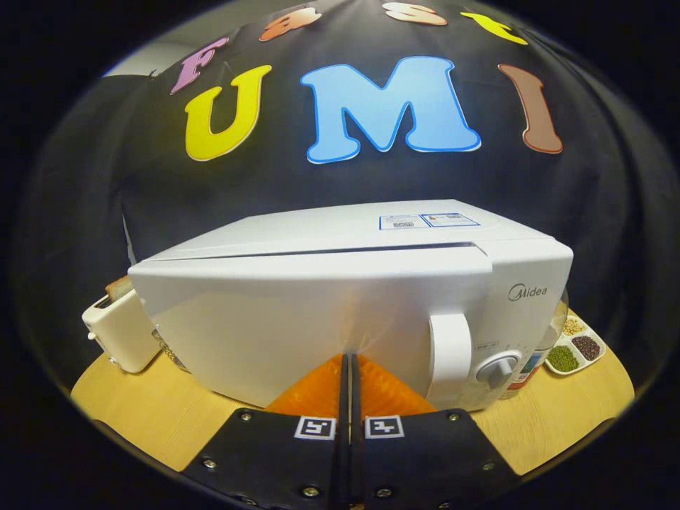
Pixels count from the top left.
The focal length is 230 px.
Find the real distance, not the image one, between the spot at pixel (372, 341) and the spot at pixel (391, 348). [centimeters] 1.5 cm
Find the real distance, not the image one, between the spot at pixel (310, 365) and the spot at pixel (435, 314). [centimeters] 10.0 cm
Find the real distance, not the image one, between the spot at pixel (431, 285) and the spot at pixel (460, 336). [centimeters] 3.5 cm
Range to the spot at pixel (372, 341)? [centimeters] 12.9 cm
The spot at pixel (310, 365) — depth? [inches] 6.0 in
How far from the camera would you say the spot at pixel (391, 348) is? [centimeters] 13.1 cm
